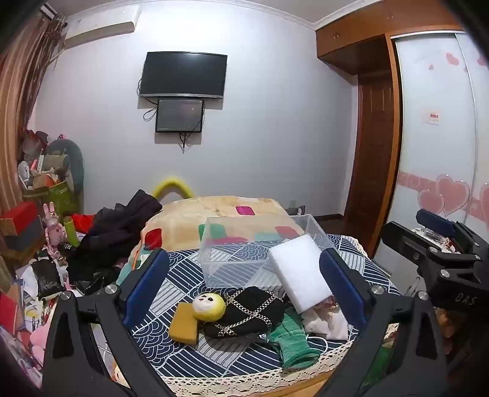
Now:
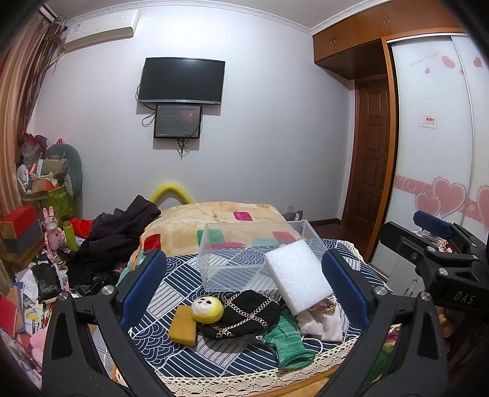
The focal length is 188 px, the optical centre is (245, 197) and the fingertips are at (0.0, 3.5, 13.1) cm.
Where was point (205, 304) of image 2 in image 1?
[207, 302]
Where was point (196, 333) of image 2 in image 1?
[198, 332]
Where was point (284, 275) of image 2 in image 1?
[288, 271]
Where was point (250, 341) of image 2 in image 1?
[253, 340]
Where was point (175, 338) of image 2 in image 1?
[175, 336]
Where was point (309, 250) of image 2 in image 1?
[313, 245]
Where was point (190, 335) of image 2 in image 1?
[191, 333]
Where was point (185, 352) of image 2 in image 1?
[185, 351]
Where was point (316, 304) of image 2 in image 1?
[321, 301]
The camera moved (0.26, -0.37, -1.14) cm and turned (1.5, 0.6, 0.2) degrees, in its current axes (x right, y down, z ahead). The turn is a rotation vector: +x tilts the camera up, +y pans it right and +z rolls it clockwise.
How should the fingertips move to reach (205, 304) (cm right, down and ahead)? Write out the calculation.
In image 1: (207, 302)
Lens distortion: too large to triangulate
Depth by eye ~ 23.4 cm
Right of the camera ~ -5.7 cm
Down from the camera ~ 15.4 cm
Offset = (right, down, depth) - fingertips = (-5.7, 15.4, 23.4) - (0.0, 3.5, 13.1) = (-5.7, 11.9, 10.3) cm
Would the fingertips close on that exact spot? no
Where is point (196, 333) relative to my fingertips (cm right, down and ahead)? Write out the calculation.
In image 1: (198, 332)
Lens distortion: too large to triangulate
Depth by eye ~ 23.3 cm
Right of the camera ~ -7.7 cm
Down from the camera ~ 21.6 cm
Offset = (right, down, depth) - fingertips = (-7.7, 21.6, 23.3) - (0.0, 3.5, 13.1) = (-7.7, 18.1, 10.2) cm
Would the fingertips close on that exact spot? no
